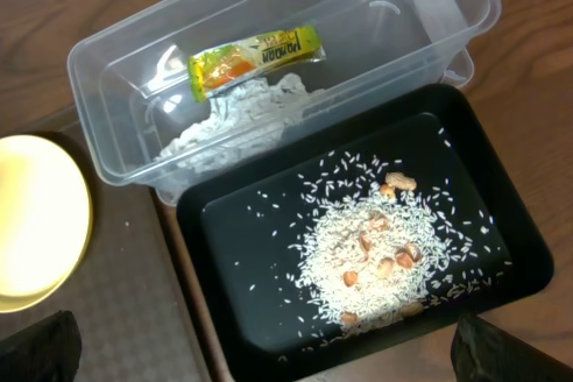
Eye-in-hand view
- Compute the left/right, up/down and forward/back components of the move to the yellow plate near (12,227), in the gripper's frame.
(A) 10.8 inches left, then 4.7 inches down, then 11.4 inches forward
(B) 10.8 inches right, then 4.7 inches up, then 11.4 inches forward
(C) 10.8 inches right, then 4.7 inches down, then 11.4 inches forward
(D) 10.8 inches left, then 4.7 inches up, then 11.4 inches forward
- A
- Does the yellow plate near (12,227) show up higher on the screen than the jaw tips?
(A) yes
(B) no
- A
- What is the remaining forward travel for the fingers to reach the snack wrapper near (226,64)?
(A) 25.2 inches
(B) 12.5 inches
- B
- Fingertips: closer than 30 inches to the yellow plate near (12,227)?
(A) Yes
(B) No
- A
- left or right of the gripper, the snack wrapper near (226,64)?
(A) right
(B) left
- B
